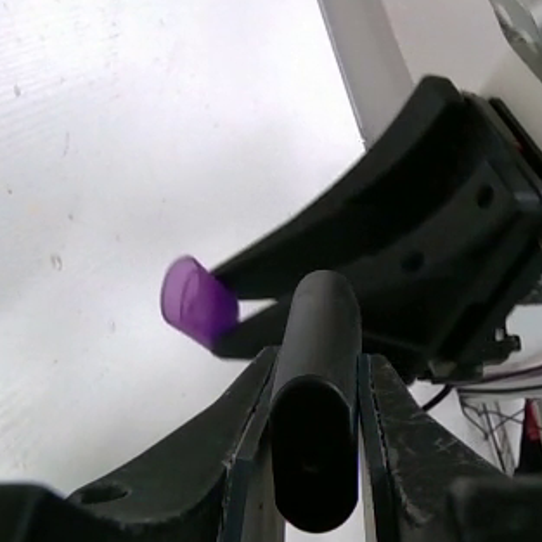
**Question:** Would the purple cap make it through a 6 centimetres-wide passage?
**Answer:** Yes

